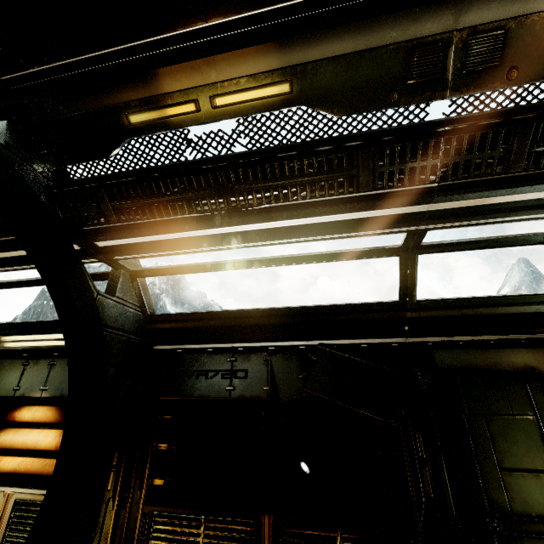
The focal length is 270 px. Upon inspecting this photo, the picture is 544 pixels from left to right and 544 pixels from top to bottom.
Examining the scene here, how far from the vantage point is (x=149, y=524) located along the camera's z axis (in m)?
3.24

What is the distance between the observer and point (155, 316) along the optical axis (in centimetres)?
394

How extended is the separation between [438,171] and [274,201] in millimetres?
1366

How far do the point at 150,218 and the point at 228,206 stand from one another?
32.4 inches

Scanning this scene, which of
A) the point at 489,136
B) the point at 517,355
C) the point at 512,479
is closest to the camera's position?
the point at 489,136

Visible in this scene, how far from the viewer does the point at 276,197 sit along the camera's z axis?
2484 millimetres

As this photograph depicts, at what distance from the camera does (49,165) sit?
2.57 meters

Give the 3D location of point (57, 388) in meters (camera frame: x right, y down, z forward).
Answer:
(-3.34, 1.80, 4.23)

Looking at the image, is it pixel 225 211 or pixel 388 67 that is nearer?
pixel 388 67

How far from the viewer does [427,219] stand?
8.48ft

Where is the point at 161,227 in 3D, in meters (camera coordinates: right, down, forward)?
(-1.11, -0.45, 2.74)

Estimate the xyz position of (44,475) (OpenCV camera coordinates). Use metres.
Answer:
(-3.17, 2.84, 3.79)

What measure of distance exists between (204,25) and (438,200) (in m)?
2.28

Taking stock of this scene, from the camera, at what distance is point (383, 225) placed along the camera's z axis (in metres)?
2.68

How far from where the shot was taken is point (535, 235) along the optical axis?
2.81 meters

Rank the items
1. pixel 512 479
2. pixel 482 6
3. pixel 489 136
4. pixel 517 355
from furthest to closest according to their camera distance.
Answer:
pixel 517 355, pixel 512 479, pixel 489 136, pixel 482 6

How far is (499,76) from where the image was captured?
1865 millimetres

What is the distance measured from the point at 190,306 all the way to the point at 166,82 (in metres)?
55.4

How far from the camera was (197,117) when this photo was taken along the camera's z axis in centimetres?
222

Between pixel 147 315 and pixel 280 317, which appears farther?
pixel 147 315

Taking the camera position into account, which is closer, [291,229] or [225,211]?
[225,211]

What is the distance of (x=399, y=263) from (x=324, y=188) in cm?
145

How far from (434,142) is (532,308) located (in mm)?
2452
